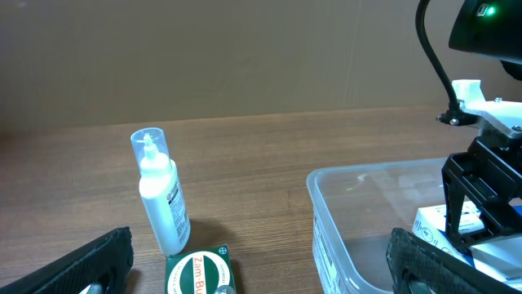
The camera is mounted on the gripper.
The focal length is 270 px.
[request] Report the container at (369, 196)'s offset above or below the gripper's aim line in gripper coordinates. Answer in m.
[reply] down: 0.108
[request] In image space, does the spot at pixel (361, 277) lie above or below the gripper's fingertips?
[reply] below
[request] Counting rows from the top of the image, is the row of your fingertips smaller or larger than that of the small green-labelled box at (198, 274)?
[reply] smaller
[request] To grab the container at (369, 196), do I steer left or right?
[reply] right
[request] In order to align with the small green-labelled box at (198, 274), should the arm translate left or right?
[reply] left
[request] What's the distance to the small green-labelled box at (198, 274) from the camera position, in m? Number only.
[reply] 0.241
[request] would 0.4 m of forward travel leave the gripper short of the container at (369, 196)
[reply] nope
